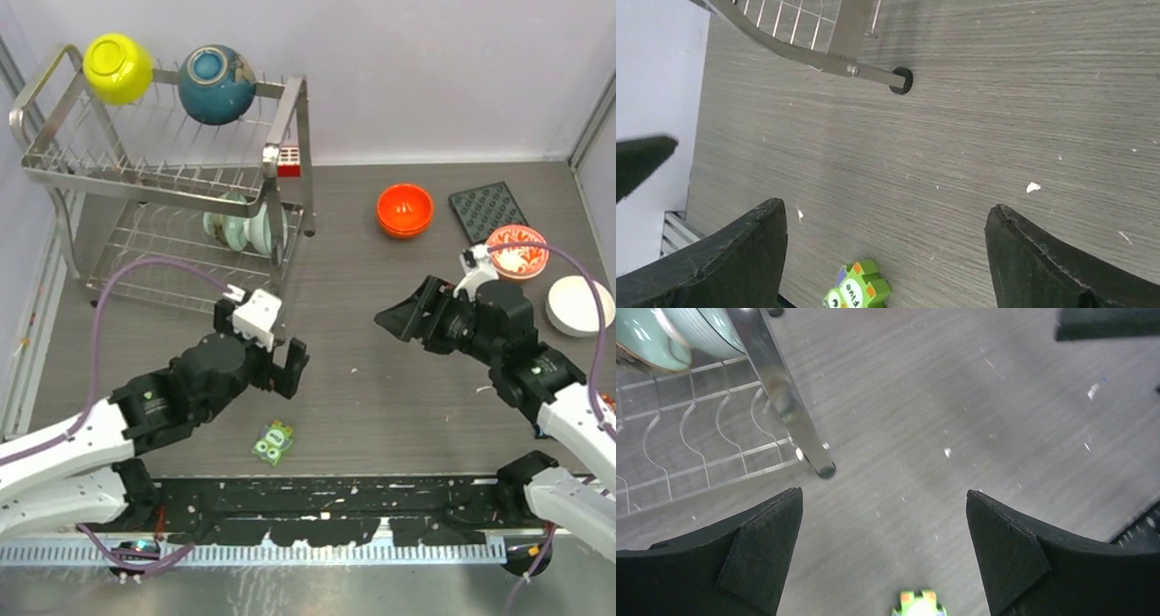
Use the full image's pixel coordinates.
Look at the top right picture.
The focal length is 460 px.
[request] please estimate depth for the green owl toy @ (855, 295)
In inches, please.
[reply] 15.7 inches
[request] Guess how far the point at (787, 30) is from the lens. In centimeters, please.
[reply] 54.1 centimeters
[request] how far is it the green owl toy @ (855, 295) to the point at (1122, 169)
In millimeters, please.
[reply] 244 millimeters
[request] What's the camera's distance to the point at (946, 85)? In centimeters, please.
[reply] 36.0 centimeters
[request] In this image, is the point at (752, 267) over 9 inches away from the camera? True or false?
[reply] False
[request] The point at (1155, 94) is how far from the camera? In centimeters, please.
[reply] 25.0 centimeters
